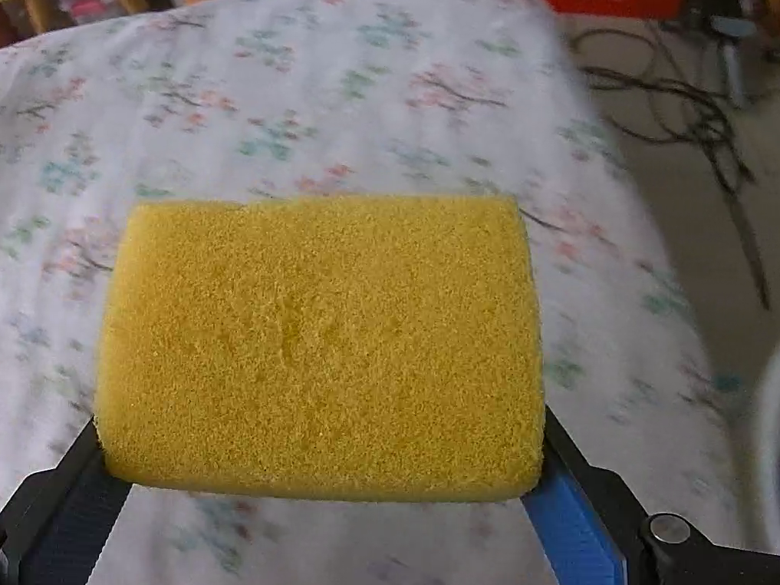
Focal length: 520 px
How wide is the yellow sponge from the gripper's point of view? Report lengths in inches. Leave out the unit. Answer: 2.2
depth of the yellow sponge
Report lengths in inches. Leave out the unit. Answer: 3.5
